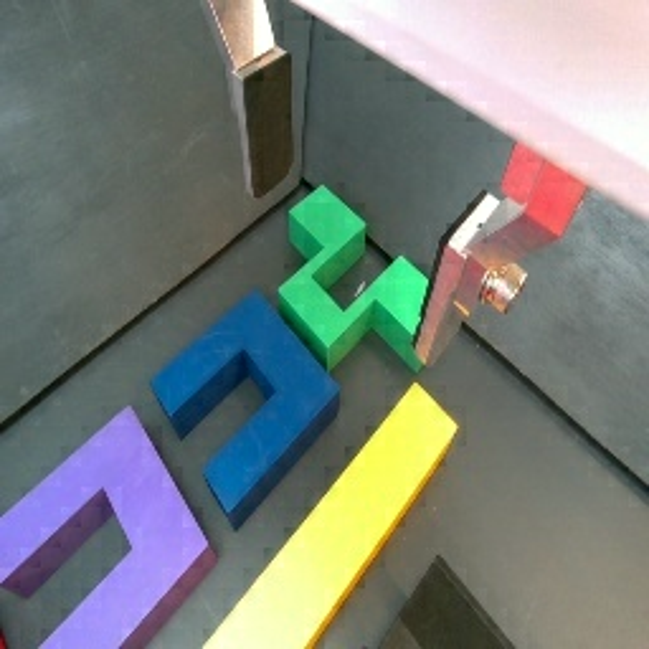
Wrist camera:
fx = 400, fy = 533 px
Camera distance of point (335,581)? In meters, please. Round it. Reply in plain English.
In this image, the depth of point (335,581) is roughly 0.22 m.
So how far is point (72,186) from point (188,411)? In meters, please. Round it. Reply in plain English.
Measured in 3D, the distance from point (72,186) to point (188,411) is 0.17 m.
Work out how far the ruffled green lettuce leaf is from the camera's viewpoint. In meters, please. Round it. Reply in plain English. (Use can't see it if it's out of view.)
can't see it
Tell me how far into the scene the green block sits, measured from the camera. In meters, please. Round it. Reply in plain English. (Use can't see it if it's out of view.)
The green block has a depth from the camera of 0.31 m.
